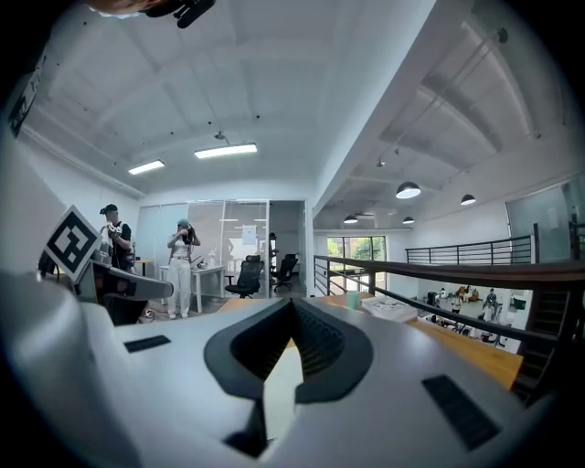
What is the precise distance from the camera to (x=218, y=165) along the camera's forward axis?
3.327m

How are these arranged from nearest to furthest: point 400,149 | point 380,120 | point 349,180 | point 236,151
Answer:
1. point 380,120
2. point 236,151
3. point 400,149
4. point 349,180

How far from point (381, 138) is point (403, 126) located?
0.559m

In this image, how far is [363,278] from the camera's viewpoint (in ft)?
20.854

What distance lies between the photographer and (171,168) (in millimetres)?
3100

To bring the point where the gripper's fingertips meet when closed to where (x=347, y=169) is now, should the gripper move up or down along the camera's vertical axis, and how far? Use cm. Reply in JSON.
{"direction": "up", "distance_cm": 85.4}

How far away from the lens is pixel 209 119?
6.815 ft

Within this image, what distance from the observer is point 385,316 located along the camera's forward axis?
0.483 meters

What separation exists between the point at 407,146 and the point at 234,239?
15.713ft

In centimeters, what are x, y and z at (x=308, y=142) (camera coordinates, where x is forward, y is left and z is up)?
(289.1, -36.2, 208.5)

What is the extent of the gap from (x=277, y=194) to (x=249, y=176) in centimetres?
86.4

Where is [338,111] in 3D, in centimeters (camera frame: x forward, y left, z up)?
(147.2, -61.9, 161.6)

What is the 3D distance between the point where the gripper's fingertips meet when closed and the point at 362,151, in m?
1.663

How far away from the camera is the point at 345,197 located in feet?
18.025

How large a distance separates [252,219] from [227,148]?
1632 millimetres

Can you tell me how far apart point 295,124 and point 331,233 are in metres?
4.441

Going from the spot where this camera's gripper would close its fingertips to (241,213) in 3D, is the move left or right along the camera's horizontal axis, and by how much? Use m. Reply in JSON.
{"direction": "left", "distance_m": 1.223}

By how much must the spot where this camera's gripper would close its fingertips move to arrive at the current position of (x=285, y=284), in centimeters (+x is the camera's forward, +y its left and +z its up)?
(384.4, 21.5, -156.1)

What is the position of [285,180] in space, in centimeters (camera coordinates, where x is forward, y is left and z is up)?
(332.7, 18.6, 126.5)

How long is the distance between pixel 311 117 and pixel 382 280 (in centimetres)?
795.6

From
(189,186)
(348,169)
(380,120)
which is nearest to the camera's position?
(380,120)

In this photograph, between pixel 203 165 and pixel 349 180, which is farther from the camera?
pixel 349 180

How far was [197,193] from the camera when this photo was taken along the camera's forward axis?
314.3 cm

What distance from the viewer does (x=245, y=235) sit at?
3091 millimetres

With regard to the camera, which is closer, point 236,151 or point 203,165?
point 236,151

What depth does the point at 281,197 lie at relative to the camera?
3266 millimetres

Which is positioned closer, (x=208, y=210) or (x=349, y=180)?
(x=208, y=210)
